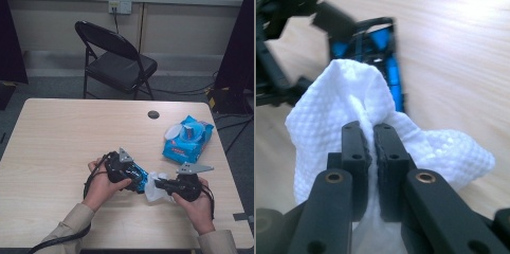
Subtracting the depth of point (265, 225) from that of point (386, 227) gives 2.9 cm.
The z-distance from the camera to the crumpled white wipe near (344, 90) is 9.1 cm.
Out of point (489, 143) and point (337, 111), closest to the camera is point (337, 111).
Looking through the camera, point (359, 240) is about 7.8 cm away.
Relative to the camera, point (377, 108) sits at a depth of 9.2 cm.
The depth of point (442, 126) is 17.8 cm.
Measured point to point, point (442, 126) and point (377, 108) are 9.7 cm apart.
